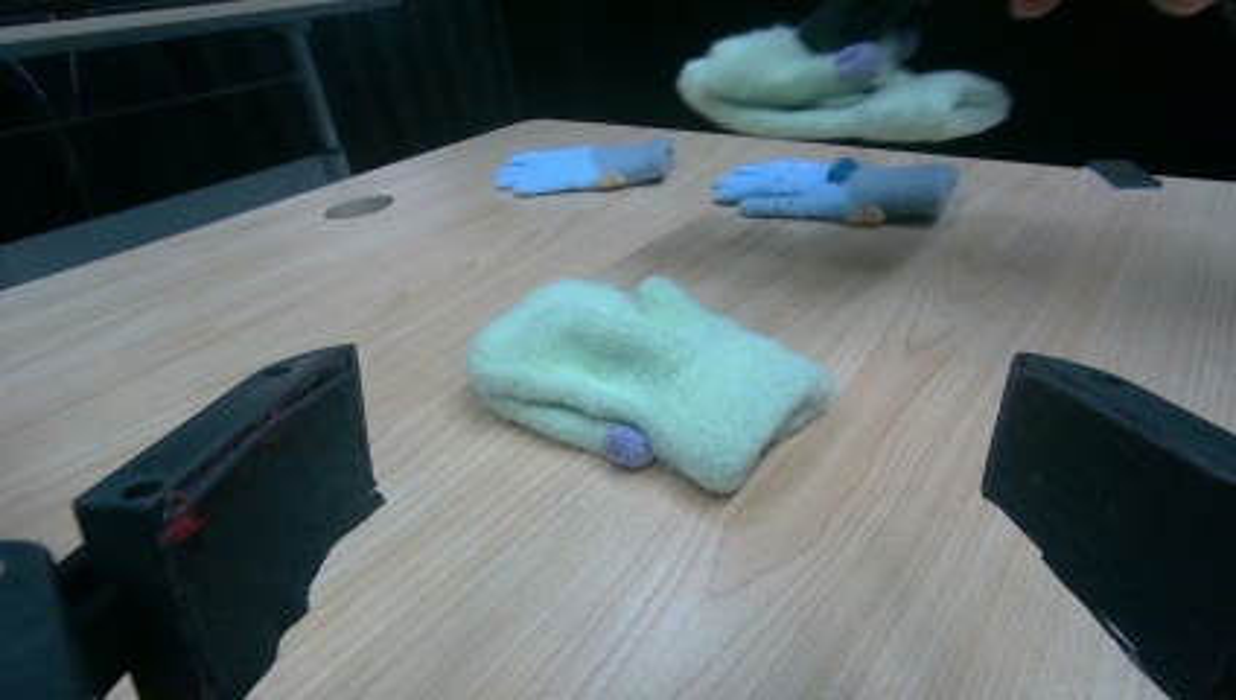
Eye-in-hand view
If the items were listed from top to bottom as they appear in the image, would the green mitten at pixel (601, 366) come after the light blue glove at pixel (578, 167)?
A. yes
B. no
A. yes
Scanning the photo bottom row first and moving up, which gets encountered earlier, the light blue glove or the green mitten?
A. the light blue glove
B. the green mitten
B. the green mitten
